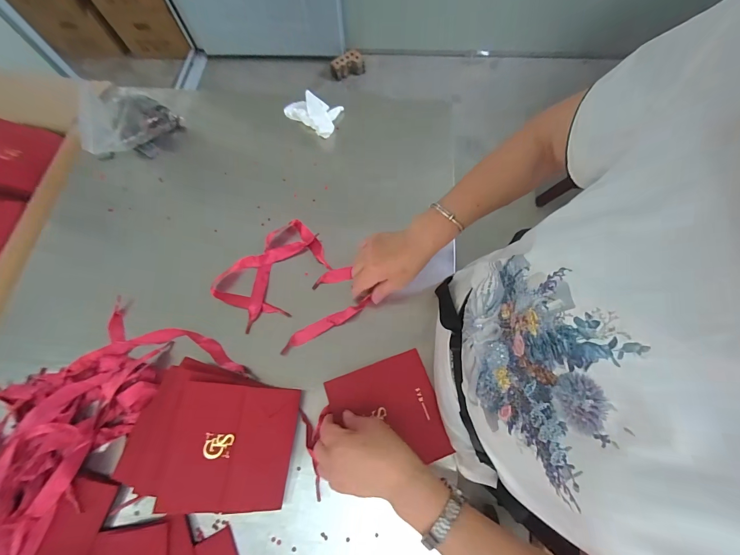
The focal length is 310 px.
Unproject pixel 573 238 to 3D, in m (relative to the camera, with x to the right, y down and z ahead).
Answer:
(0.139, -0.027, 0.214)

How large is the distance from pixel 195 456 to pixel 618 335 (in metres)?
0.442

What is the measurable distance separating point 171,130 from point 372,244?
1.558ft

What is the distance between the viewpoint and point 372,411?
1.376 feet

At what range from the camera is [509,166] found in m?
0.373

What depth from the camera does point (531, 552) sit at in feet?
0.857

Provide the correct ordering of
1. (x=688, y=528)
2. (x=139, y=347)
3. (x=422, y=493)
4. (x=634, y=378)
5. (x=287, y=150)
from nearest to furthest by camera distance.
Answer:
(x=688, y=528) < (x=634, y=378) < (x=422, y=493) < (x=139, y=347) < (x=287, y=150)

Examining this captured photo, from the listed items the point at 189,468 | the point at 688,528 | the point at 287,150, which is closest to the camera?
the point at 688,528

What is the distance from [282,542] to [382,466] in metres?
0.190

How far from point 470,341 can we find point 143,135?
670 millimetres

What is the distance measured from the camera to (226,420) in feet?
1.276

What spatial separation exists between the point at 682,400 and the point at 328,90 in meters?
1.881

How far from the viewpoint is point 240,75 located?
5.594 ft

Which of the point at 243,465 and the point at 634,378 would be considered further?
the point at 243,465

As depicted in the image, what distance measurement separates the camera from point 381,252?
42.1 cm

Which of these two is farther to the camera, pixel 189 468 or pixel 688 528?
pixel 189 468

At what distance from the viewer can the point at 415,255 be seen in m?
0.412

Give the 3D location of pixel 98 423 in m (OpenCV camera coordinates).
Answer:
(-0.366, 0.197, 0.421)

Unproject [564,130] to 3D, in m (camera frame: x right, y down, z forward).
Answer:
(0.212, -0.160, 0.339)

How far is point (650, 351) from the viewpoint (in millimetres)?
167

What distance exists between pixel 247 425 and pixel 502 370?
314mm

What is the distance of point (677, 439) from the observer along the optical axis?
0.152 m

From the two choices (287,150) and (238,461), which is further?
(287,150)
